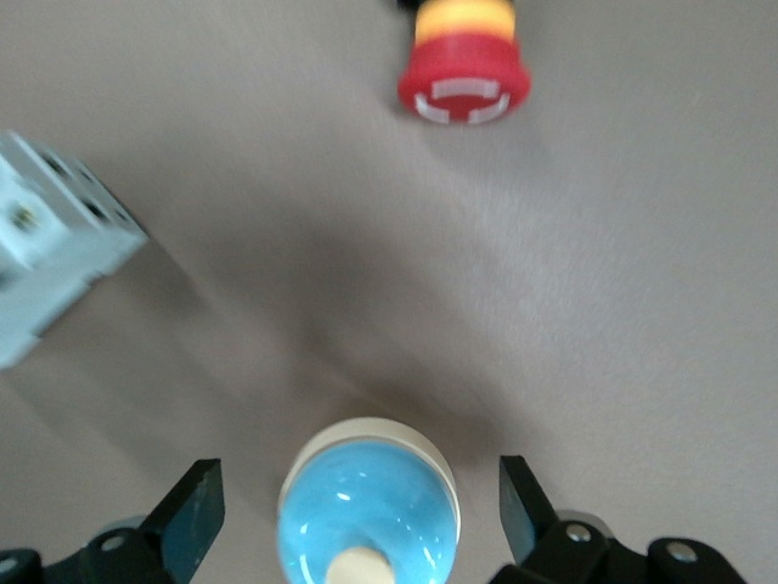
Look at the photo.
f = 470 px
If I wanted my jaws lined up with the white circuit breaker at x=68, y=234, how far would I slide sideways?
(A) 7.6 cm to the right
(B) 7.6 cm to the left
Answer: (B) 7.6 cm to the left
